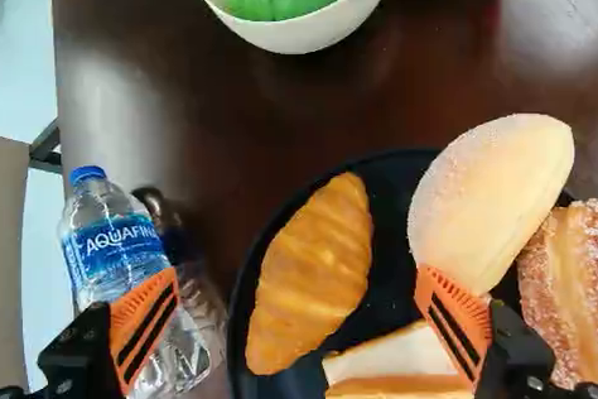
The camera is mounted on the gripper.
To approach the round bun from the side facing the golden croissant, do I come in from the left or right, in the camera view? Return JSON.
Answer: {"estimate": "left"}
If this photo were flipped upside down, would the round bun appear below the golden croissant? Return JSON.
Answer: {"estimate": "yes"}
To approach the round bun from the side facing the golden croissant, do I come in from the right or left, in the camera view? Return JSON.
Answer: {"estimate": "left"}
